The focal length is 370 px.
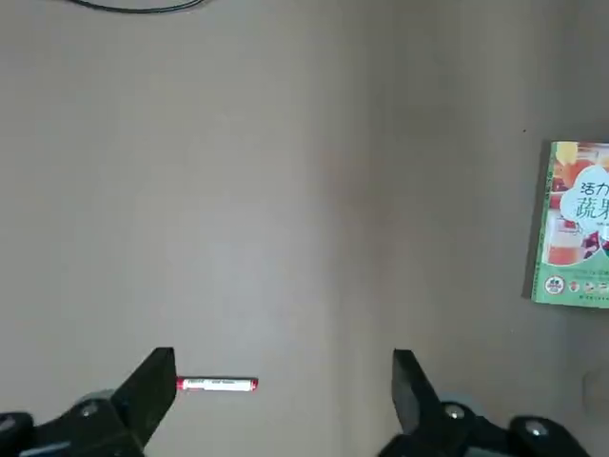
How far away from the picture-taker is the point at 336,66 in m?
0.523

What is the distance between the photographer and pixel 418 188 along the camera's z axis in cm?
54.3

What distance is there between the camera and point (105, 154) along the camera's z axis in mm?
537

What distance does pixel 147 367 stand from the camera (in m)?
0.121

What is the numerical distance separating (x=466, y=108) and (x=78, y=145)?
0.567 metres

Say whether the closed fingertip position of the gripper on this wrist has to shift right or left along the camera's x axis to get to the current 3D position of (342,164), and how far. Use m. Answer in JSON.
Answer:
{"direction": "right", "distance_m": 0.061}

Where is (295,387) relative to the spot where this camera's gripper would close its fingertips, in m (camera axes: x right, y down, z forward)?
(-0.009, 0.191, 0.421)

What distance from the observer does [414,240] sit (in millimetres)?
551

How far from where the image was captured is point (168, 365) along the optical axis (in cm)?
13.4

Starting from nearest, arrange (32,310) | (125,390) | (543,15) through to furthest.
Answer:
(125,390)
(543,15)
(32,310)

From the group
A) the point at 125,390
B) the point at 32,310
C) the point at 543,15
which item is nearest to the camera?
the point at 125,390

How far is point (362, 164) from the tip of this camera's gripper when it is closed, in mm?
422

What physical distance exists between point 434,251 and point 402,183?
0.114 m

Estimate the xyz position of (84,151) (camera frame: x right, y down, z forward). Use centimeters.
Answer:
(-32.5, -12.0, 53.6)

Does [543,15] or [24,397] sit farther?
[24,397]

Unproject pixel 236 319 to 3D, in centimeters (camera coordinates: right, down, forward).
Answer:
(-10.7, 13.1, 56.5)

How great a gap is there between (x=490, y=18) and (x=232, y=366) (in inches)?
25.00

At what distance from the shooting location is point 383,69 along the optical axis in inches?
20.63

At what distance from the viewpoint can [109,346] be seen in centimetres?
56.9

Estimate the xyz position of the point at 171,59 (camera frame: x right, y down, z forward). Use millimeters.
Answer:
(-191, -248, 522)

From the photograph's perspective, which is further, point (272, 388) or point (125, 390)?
point (272, 388)

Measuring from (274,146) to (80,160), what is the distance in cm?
28.6

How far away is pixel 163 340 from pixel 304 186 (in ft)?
1.057

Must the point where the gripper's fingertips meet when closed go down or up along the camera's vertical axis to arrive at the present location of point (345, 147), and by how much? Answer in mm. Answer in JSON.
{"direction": "up", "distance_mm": 176}

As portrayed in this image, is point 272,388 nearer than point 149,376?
No

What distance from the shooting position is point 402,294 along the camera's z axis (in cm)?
56.1

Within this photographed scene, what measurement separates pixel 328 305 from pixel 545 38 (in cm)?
49.4
